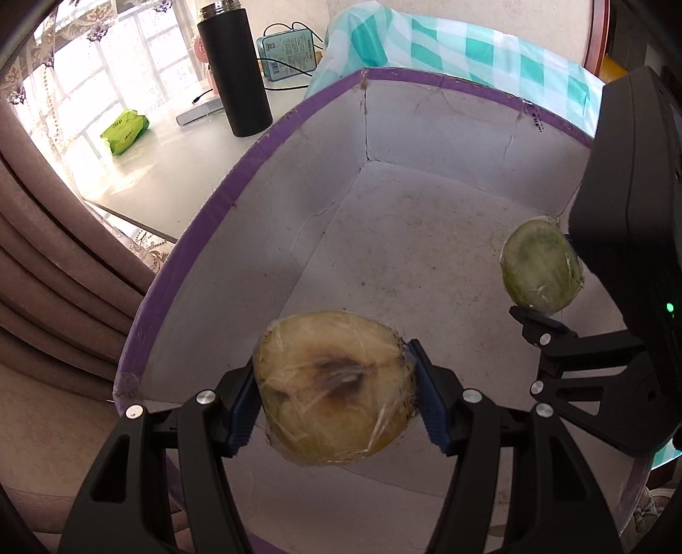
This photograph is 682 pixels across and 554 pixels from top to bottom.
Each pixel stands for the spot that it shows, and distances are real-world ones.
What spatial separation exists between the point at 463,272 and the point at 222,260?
187 mm

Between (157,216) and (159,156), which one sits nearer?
(157,216)

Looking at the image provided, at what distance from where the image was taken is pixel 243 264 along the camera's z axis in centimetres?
15.3

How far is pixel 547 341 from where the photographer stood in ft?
0.341

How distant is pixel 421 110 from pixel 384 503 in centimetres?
33.5

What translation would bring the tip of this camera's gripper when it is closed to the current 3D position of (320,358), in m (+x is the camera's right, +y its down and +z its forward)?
(-0.007, -0.006, -0.036)

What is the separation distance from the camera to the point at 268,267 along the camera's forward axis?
0.181m

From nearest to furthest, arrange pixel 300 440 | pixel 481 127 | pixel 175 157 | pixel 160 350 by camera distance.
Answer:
pixel 300 440 < pixel 160 350 < pixel 481 127 < pixel 175 157

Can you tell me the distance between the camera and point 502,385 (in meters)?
0.162

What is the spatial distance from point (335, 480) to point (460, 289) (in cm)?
17.8

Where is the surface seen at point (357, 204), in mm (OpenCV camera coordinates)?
(17, -76, 255)

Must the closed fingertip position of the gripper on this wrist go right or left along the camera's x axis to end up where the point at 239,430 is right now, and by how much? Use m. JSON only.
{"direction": "left", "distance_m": 0.032}

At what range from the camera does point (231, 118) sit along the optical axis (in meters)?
0.304

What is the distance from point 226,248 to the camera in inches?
5.30

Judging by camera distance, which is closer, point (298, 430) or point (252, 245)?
point (298, 430)

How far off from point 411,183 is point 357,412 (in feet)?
0.804

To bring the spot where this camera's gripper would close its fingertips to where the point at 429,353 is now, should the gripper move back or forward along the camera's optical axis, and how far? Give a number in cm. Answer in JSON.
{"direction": "forward", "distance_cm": 5.3}

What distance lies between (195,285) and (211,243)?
0.074 feet

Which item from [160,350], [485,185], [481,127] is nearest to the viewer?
[160,350]

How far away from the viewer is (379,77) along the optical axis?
0.190 metres

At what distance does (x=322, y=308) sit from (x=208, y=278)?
10.2 cm

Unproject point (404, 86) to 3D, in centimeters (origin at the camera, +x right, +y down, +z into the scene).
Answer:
(6.1, -18.3, 19.3)

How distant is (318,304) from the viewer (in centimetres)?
21.1

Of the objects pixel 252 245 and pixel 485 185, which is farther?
pixel 485 185

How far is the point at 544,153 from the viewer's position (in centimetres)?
17.9

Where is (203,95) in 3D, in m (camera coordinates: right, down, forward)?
(-0.358, -0.486, 0.491)

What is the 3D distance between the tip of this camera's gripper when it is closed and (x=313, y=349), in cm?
3.6
